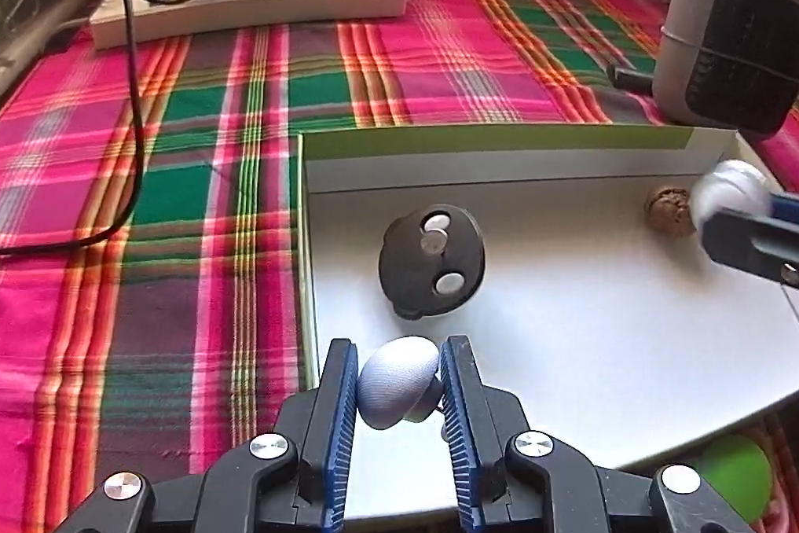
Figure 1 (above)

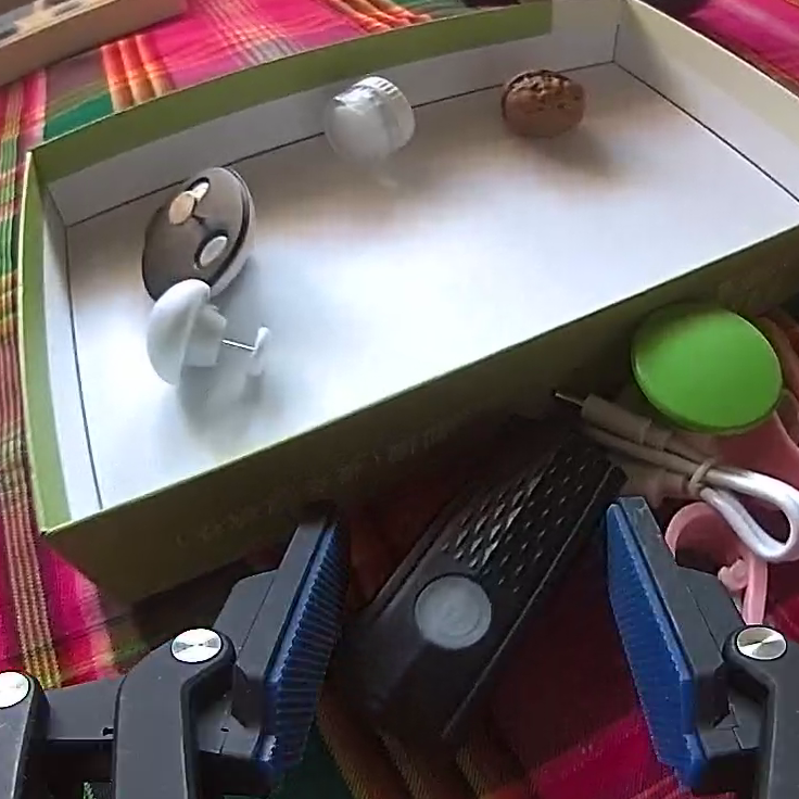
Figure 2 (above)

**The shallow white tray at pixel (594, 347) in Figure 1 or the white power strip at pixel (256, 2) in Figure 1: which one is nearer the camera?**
the shallow white tray

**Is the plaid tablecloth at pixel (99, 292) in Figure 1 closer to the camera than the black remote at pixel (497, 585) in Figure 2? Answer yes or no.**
no

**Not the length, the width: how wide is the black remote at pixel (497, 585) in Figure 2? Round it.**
approx. 2 cm

